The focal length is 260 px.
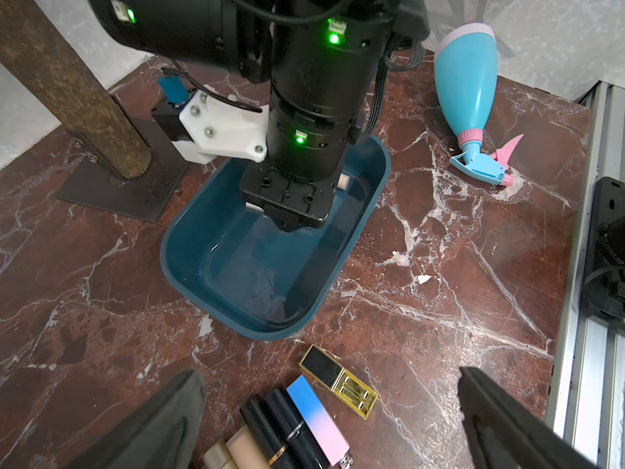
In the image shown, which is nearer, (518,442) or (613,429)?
(518,442)

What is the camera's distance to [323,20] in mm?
106

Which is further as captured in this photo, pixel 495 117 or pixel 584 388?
pixel 495 117

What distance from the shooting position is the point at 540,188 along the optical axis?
0.344 meters

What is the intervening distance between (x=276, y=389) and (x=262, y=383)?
0.080 ft

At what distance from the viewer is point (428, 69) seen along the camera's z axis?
453 mm

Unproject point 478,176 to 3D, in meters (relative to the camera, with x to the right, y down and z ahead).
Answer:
(0.229, -0.075, 0.347)

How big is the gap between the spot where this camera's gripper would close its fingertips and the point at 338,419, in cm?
19.6

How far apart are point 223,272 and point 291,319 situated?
95 millimetres

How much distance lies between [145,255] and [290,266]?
0.572ft

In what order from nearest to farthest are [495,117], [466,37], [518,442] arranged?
[518,442] → [466,37] → [495,117]

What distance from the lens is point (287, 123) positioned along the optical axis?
0.514ft

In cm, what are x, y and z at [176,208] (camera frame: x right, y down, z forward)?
(-17.4, -3.1, 35.2)

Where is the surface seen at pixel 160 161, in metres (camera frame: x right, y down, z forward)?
(-0.210, -0.096, 0.380)

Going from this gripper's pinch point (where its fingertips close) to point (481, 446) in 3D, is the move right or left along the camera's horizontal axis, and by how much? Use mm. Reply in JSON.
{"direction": "right", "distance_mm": 46}

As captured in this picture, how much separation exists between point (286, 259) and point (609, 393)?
35.6 centimetres

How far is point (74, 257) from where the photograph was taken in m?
0.328

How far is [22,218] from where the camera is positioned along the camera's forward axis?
0.353 m

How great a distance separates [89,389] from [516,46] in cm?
77.5

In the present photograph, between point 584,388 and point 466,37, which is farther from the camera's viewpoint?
point 466,37

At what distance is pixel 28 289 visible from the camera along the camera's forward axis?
31.5 cm

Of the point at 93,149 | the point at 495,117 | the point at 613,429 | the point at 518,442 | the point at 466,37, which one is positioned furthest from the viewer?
the point at 495,117

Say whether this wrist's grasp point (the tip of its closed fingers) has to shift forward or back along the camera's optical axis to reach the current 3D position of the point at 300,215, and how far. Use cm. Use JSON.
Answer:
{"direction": "forward", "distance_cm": 9.5}

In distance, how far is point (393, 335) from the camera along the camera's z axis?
10.94 inches

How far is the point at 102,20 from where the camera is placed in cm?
11.5

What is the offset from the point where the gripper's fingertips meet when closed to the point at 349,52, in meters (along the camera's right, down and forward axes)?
(0.011, -0.126, 0.021)

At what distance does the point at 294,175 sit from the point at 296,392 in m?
0.186
